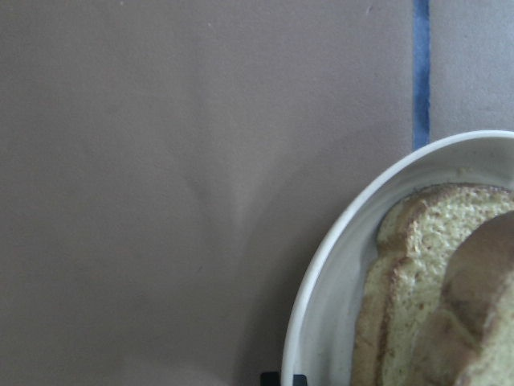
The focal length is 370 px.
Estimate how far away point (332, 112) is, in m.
0.166
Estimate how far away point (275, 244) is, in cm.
16.1
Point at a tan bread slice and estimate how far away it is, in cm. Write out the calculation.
Location: (426, 227)
Endpoints: (352, 366), (467, 184)
Apparent size = √((467 − 352)² + (366 − 184)²) = 215 px
True size ≈ 9.0 cm
Distance from the camera = focal length × true size ÷ apparent size = 370 × 9.0 ÷ 215 = 15.5 cm
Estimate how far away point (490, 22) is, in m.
0.191
